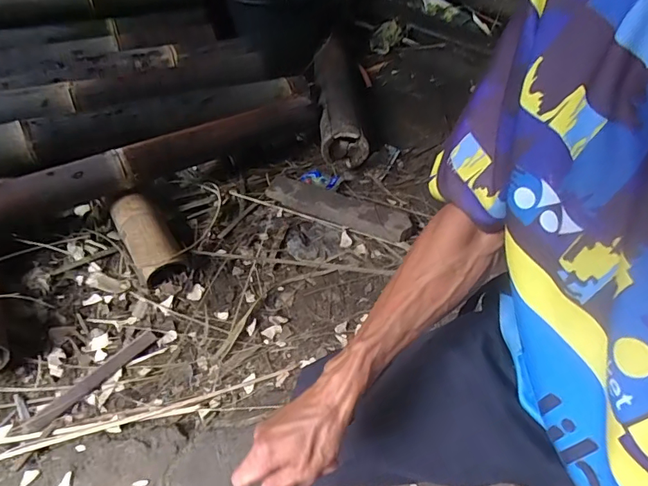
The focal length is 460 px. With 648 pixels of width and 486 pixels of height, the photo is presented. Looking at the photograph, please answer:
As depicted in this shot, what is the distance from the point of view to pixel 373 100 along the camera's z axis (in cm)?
116.1

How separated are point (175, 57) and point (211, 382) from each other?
27.58 inches

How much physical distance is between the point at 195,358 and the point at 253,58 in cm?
69.5

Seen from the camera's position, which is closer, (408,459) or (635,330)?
(635,330)

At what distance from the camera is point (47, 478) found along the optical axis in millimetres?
561

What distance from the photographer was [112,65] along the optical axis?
3.044 feet

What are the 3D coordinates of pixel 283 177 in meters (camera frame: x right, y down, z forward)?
(-0.085, -0.137, 0.955)

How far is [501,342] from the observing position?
47.4 cm

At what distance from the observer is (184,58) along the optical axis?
1004 mm

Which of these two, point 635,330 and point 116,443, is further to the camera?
point 116,443

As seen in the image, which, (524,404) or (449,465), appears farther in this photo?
(449,465)

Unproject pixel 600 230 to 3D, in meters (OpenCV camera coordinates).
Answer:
(0.154, -0.007, 0.257)

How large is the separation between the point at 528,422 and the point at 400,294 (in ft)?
0.559

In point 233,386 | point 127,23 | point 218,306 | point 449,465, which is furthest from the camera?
point 127,23

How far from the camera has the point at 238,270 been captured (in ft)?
2.663

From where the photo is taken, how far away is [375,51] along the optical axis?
1.330 metres

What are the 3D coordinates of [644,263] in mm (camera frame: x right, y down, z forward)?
(152, 10, 219)

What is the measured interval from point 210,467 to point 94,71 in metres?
0.775

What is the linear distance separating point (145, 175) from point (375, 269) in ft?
1.470

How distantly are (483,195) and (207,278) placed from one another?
0.552 meters

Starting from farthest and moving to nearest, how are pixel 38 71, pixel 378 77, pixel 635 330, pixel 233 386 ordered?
1. pixel 378 77
2. pixel 38 71
3. pixel 233 386
4. pixel 635 330

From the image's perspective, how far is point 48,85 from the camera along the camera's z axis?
2.761ft

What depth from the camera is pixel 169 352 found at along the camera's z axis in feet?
2.317
